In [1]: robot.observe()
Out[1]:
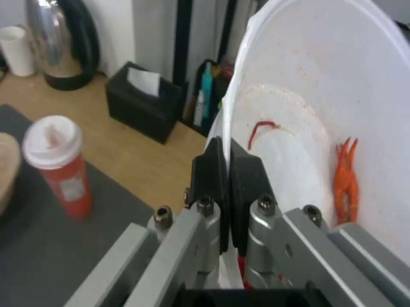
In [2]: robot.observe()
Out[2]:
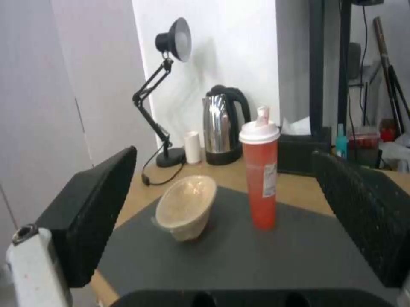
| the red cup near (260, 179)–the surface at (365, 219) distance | 38.2 centimeters. |
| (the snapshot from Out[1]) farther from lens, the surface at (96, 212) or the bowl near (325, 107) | The surface at (96, 212). |
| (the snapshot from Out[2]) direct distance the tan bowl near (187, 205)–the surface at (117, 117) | 86.0 centimeters. |
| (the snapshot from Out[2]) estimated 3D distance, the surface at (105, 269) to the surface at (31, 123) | 90.8 centimeters. |
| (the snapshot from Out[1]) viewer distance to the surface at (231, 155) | 12.2 centimeters. |
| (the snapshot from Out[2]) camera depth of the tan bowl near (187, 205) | 59.4 centimeters. |
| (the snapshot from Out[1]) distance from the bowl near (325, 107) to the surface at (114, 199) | 50.4 centimeters. |
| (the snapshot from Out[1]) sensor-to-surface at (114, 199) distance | 54.1 centimeters. |
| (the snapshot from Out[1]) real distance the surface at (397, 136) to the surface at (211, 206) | 19.8 centimeters. |
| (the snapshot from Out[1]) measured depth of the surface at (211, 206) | 9.0 centimeters. |
